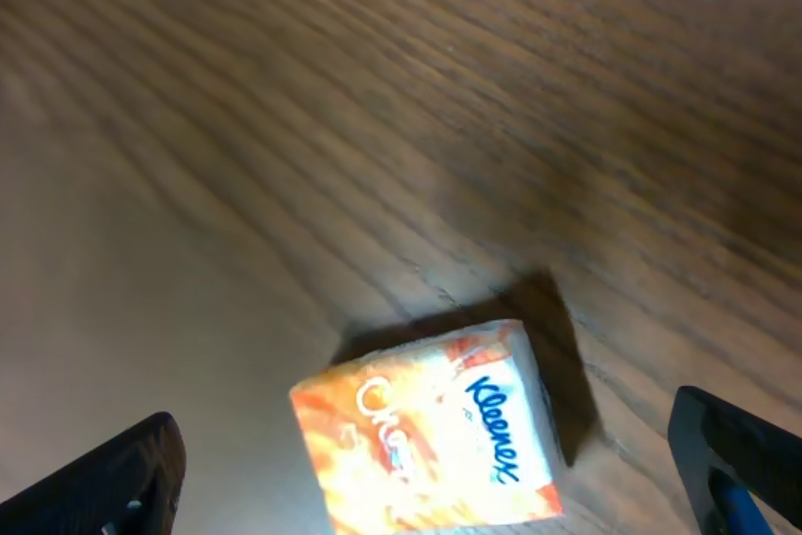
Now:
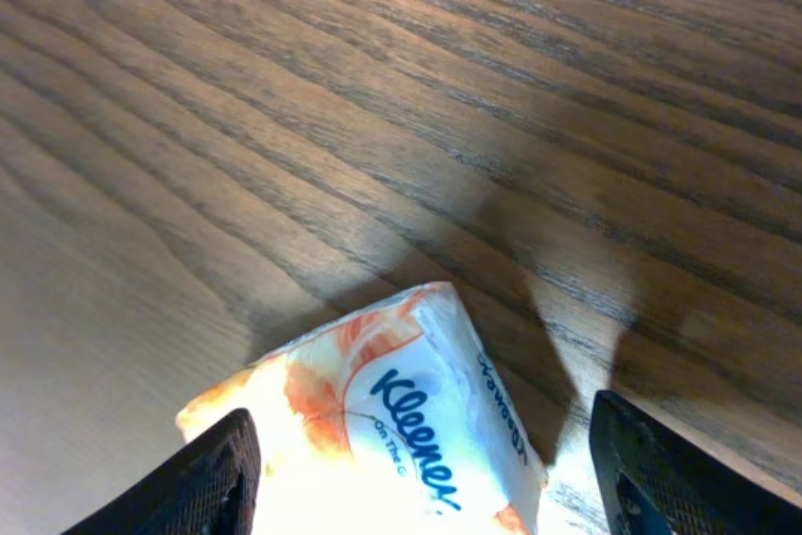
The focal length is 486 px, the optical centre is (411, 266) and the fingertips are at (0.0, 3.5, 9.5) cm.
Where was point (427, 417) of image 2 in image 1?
[505, 413]
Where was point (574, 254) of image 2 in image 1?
[613, 317]
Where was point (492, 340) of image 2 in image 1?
[541, 369]
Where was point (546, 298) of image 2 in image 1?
[588, 346]
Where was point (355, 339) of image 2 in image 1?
[462, 351]
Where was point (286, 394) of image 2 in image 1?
[398, 384]
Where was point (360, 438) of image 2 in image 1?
[451, 427]
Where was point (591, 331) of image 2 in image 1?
[621, 375]
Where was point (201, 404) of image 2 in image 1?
[315, 384]
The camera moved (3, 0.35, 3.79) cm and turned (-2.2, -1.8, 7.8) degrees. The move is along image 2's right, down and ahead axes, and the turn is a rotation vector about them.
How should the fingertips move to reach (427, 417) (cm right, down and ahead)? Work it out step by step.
In image 1: (505, 413)
Lens distortion: small
With the camera's turn undone = (505, 413) rotated by (2.2, 1.8, -7.8) degrees = (538, 379)
Disparity in x = 538 - 427 = 111 px
Pixels from centre = 538 - 411 = 127 px
Depth = (focal length · move right - pixels from centre · move ahead) / disparity = (486 · 3 - 127 · 3.79) / 111 = (1458 - 481.33) / 111 = 976.67 / 111 = 8.8 cm
Right of the camera = (x - centre x) · depth / focal length = (427 - 411) · 8.8 / 486 = 0.3 cm
Down from the camera = (y - centre y) · depth / focal length = (417 - 266) · 8.8 / 486 = 2.7 cm
Offset = (right, down, depth) - fingertips = (0.3, 2.7, 8.8) - (0.0, 3.5, 9.5) = (0.3, -0.8, -0.7) cm
If I closed now, would that point be between the fingertips? yes
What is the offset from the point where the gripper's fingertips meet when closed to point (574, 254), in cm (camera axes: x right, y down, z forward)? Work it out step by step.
In image 1: (613, 317)
Lens distortion: small
With the camera's turn undone = (613, 317) rotated by (2.2, 1.8, -7.8) degrees = (635, 270)
Disparity in x = 635 - 574 = 61 px
Pixels from centre = 635 - 411 = 224 px
Depth = (focal length · move right - pixels from centre · move ahead) / disparity = (486 · 3 - 224 · 3.79) / 61 = (1458 - 848.96) / 61 = 609.04 / 61 = 10.0 cm
Right of the camera = (x - centre x) · depth / focal length = (574 - 411) · 10.0 / 486 = 3.4 cm
Down from the camera = (y - centre y) · depth / focal length = (254 - 266) · 10.0 / 486 = -0.2 cm
Offset = (right, down, depth) - fingertips = (3.4, -0.2, 10.0) - (0.0, 3.5, 9.5) = (3.4, -3.7, 0.5) cm
If I closed now, would that point be between the fingertips? no
